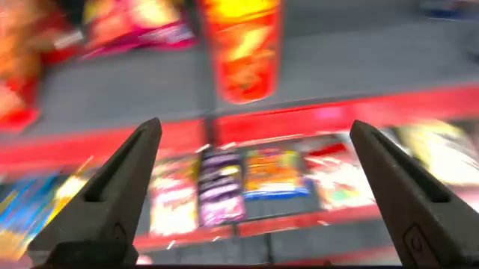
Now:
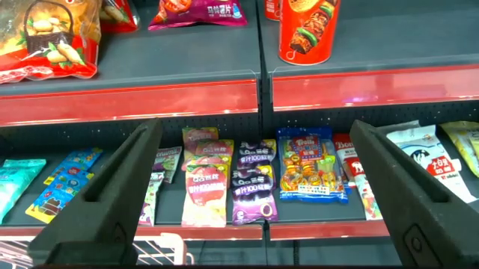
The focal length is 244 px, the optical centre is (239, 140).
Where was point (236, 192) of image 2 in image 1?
[206, 195]
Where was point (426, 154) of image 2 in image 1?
hidden
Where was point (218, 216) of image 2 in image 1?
[189, 220]
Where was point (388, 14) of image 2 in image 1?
[332, 31]
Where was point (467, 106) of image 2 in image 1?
hidden
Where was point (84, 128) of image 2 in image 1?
hidden
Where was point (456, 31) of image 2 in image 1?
[388, 55]
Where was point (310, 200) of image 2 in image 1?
[274, 197]
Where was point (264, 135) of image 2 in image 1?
hidden
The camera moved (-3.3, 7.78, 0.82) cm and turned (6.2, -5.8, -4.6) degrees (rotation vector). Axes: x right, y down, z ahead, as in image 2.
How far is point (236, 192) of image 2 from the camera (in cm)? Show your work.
In image 1: (206, 195)
Lens distortion: small
Without the rotation = (206, 195) rotated by (-6.2, 5.8, 4.6) degrees = (225, 221)
Disparity in y = 221 - 192 = 29 px
Pixels from centre = 221 - 140 = 81 px
Depth = (focal length · move down - pixels from centre · move ahead) / disparity = (244 · 7.78 - 81 · 0.82) / 29 = (1898.32 - 66.42) / 29 = 1831.9 / 29 = 63.2 cm
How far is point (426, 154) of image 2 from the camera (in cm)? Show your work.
In image 1: hidden, so can't triangulate
Estimated depth ≈ 62.5 cm
